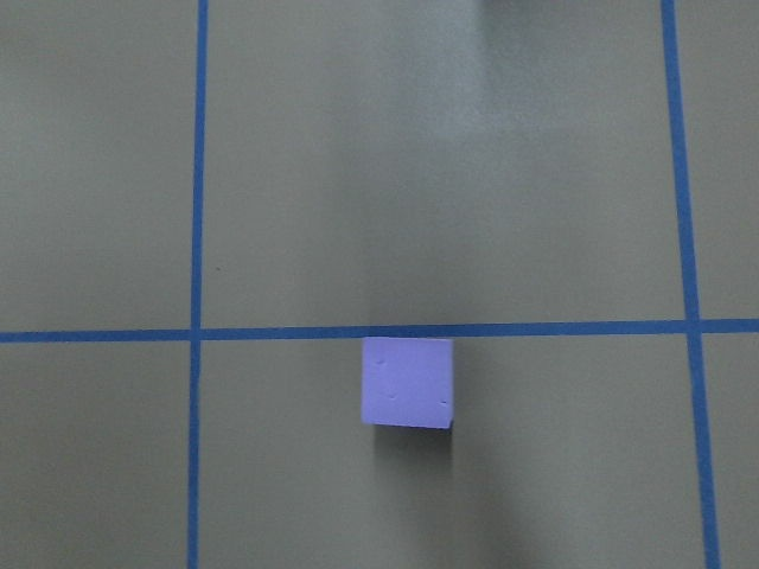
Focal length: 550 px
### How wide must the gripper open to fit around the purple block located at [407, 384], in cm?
6.5cm

